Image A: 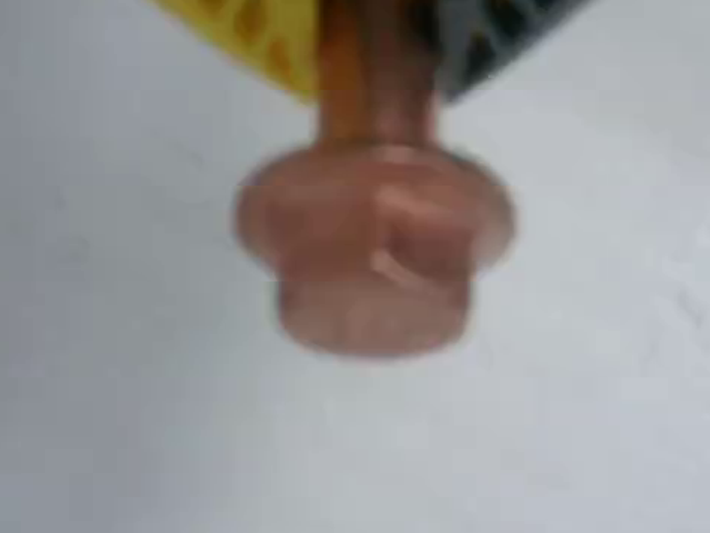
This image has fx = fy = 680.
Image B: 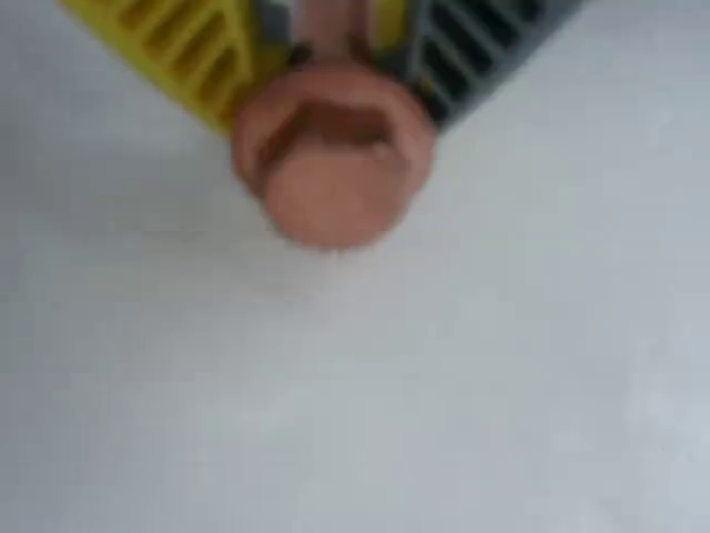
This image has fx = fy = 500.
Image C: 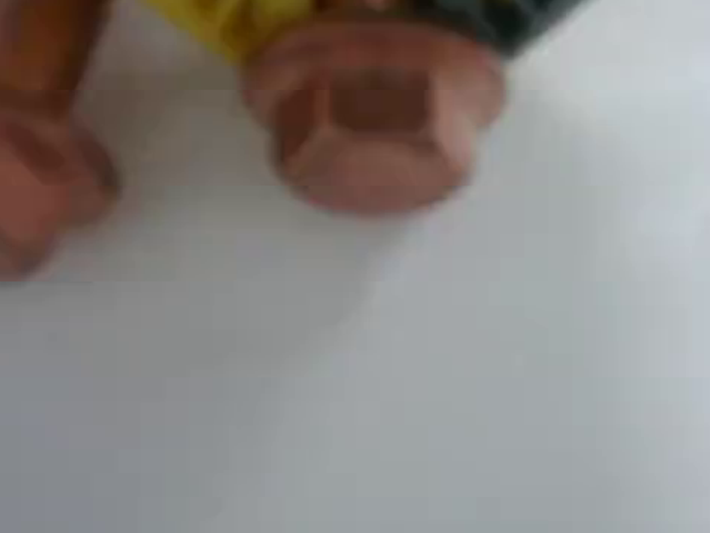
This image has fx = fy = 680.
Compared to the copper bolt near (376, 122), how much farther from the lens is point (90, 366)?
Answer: 2.2 inches
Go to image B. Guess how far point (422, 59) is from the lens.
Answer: 3.3 inches
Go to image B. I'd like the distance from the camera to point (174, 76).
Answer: 3.2 inches
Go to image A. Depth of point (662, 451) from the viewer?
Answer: 8.4 inches
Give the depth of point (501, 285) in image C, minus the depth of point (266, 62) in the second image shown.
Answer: 1.2 inches
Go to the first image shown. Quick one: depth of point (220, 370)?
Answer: 8.5 inches
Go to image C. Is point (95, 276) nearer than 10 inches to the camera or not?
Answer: yes
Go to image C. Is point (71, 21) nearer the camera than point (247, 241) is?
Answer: yes
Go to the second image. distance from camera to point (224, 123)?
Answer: 3.5 inches
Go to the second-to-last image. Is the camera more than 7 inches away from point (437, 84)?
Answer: no
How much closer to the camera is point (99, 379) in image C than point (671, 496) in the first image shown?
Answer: 3.1 inches
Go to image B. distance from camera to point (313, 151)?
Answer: 2.8 inches
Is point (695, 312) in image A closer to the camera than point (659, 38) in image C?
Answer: no
